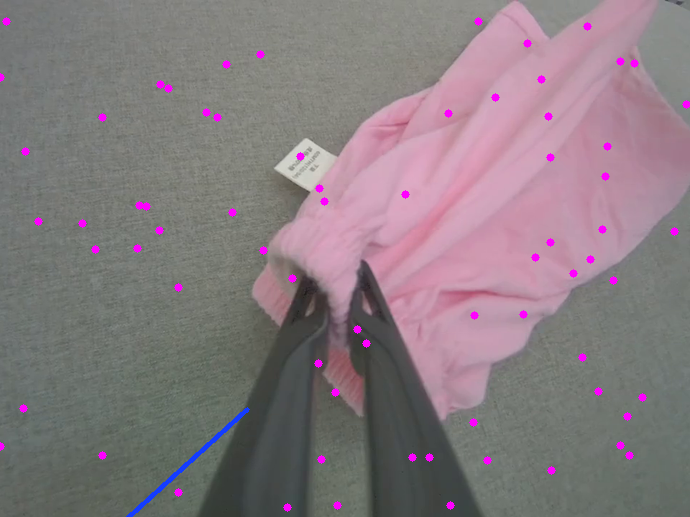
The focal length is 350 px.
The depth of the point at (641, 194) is 23.0 cm.
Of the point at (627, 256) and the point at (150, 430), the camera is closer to the point at (150, 430).
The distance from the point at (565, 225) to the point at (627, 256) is 6.5 cm.
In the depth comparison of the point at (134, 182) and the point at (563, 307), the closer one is the point at (134, 182).
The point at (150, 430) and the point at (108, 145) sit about 13.6 cm from each other.
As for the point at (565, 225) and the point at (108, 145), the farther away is the point at (565, 225).
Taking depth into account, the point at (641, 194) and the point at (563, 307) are 9.9 cm apart.
